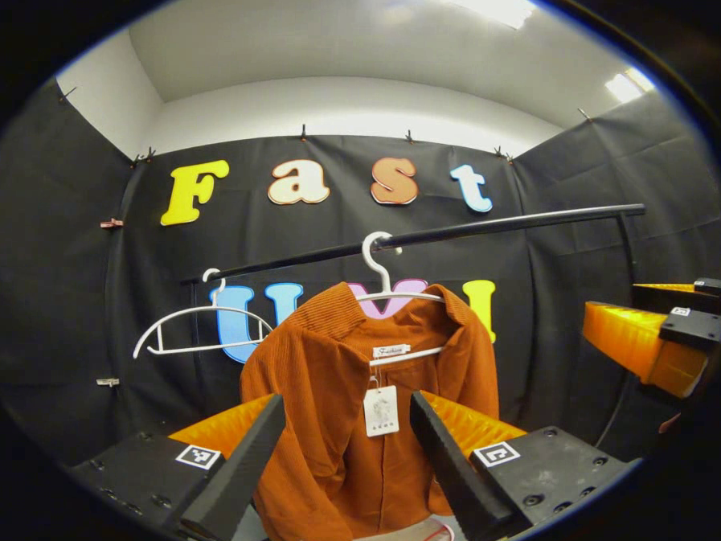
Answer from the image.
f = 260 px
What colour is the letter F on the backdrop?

The letter F is yellow.

Which is further off, the rust-orange corduroy jacket located at (330,434) or the spot at (520,236)?

The spot at (520,236)

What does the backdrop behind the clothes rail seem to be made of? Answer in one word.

Fabric

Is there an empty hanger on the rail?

Yes, on the left.

What depth does the camera see the black rail located at (475,228) at, in centimetres?

Approx. 30.3 cm

